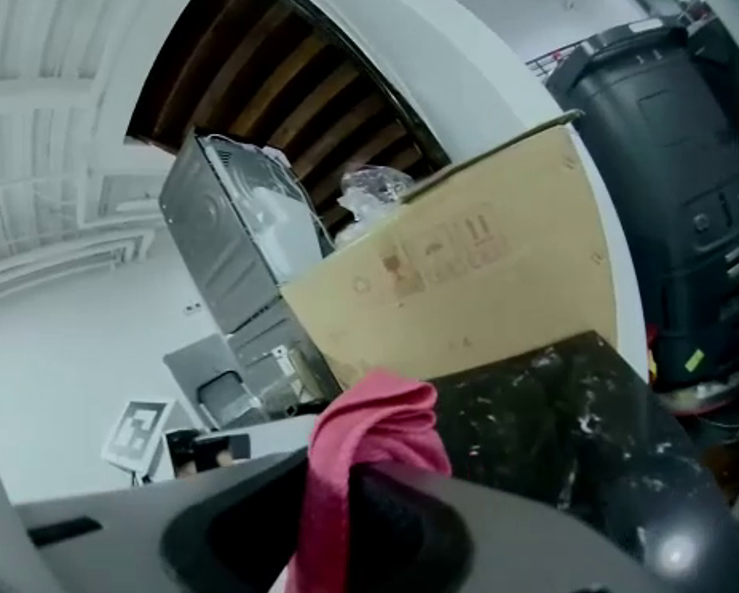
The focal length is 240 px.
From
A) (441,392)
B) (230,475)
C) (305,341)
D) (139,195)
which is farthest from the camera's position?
(139,195)

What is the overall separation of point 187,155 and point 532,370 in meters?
1.309

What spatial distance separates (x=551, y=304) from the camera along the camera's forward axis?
0.303m

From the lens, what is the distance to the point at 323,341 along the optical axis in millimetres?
462

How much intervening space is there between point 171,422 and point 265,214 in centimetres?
92.1

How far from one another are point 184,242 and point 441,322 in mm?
1177

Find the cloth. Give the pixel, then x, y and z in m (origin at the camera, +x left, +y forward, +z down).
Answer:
[366, 432], at (0.000, 0.095, 0.059)

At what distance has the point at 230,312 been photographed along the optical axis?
3.101ft

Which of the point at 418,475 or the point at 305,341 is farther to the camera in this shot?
the point at 305,341

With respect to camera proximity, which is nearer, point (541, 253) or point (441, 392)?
point (541, 253)

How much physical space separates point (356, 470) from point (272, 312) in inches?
33.48

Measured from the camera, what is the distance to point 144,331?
1658mm

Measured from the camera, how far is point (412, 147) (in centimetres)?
194.0

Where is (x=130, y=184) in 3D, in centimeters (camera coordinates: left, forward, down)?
(186.2, 133.2, -101.8)

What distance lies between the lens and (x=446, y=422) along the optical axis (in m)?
0.268

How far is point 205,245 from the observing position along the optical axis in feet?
2.942

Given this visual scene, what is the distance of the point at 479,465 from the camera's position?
0.603 feet

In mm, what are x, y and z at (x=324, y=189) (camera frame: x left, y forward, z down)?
(367, 2050, -947)
